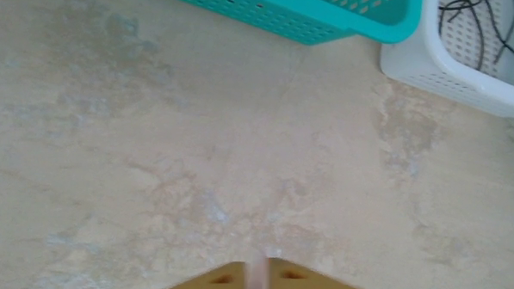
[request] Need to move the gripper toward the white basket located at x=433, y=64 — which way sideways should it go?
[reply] right
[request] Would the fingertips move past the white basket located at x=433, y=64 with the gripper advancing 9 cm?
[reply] no
